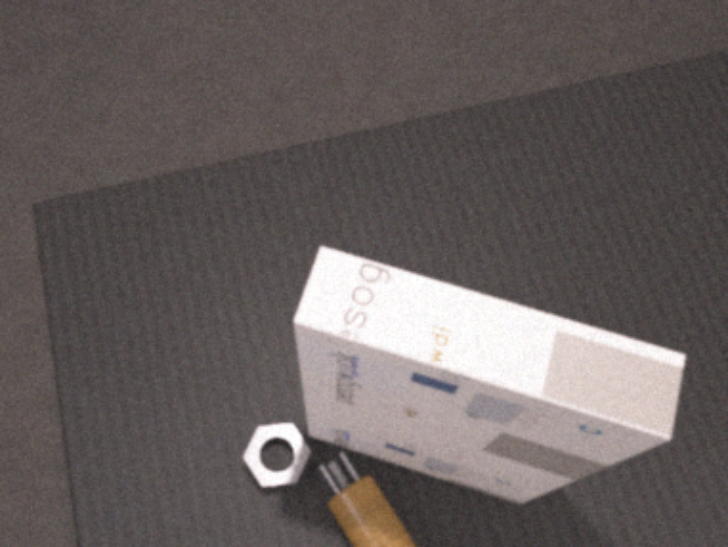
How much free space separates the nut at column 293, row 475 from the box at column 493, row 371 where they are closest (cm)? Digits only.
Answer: 0.6
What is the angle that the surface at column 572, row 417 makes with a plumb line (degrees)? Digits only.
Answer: 1
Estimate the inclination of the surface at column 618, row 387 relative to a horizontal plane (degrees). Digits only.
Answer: 0
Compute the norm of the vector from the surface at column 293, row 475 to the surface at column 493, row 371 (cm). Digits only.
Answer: 20.3
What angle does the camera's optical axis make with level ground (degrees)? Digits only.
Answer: 68
